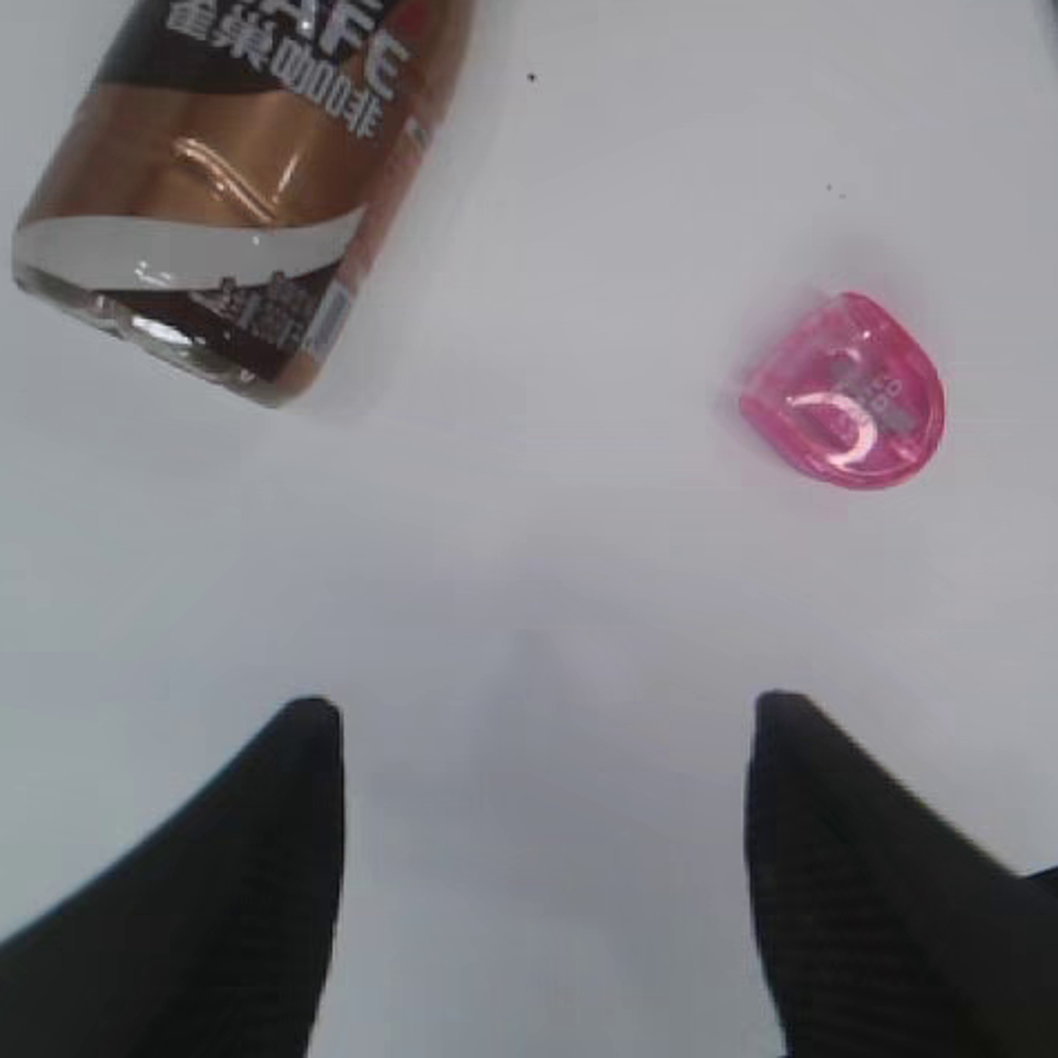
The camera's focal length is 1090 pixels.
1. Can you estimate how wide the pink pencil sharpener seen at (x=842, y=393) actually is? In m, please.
0.042 metres
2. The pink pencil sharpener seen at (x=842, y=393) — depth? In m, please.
0.242 metres
